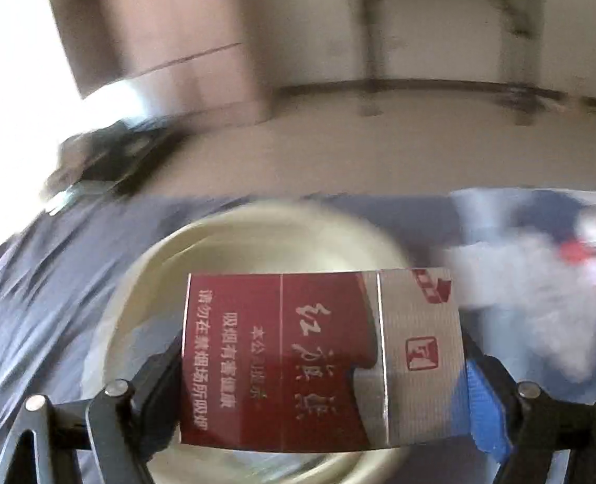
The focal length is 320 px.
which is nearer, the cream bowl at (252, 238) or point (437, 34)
the cream bowl at (252, 238)
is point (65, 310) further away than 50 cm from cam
no
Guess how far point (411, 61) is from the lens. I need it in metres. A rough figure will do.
approximately 1.44 m
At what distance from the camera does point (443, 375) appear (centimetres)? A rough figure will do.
approximately 8 cm
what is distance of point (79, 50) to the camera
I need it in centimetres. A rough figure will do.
approximately 115 cm
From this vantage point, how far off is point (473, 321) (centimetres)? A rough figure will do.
approximately 22 cm
